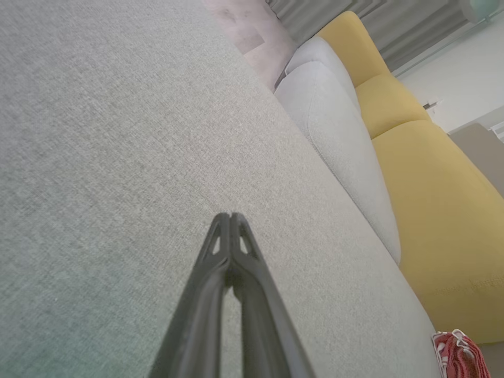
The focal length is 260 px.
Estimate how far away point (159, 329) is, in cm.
13.3
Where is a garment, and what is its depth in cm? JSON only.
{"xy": [459, 357], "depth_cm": 42.9}
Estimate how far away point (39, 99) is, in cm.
13.2
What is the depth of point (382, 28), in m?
2.91
